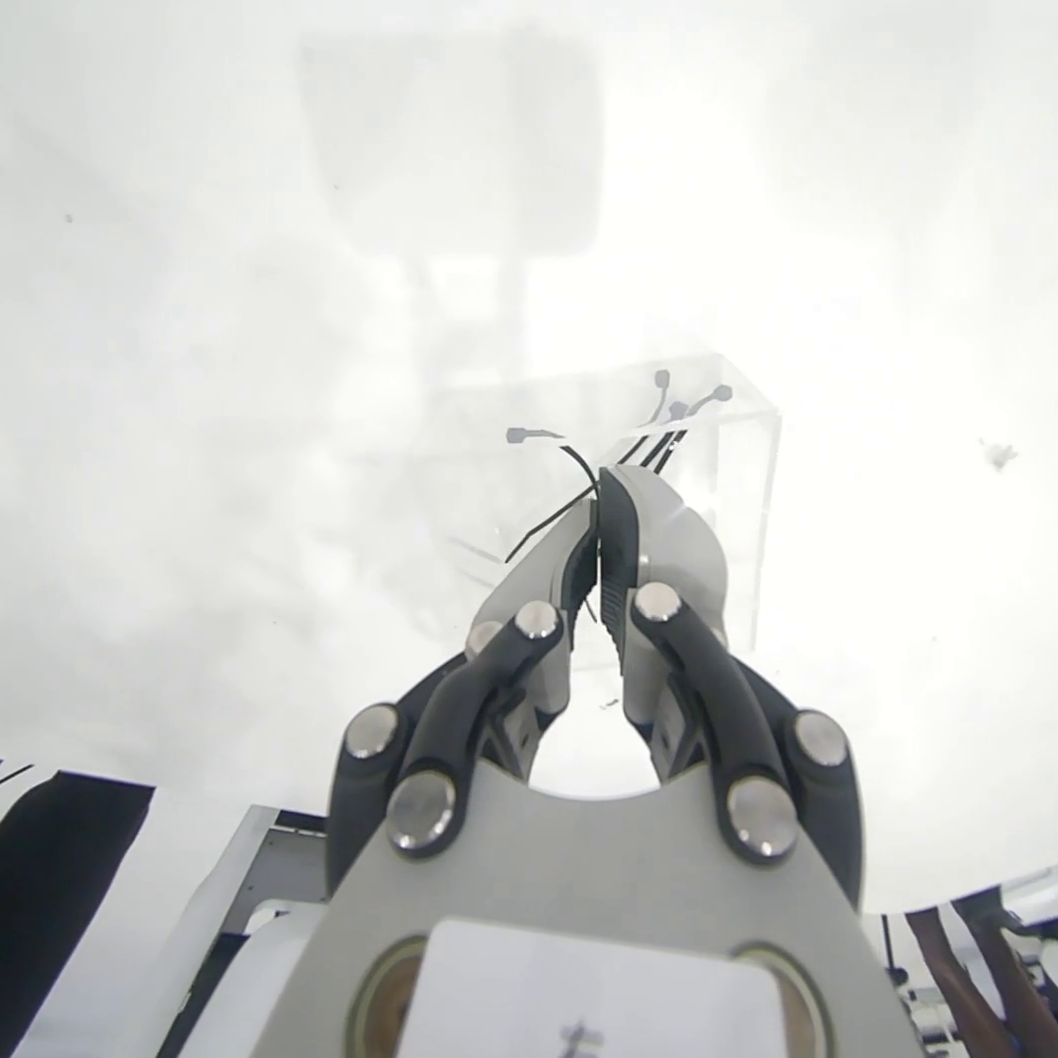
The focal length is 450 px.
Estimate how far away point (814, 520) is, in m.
0.177
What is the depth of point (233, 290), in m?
0.123
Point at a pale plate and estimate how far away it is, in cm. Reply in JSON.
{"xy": [578, 1003], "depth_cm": 4.2}
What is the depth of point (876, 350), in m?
0.140
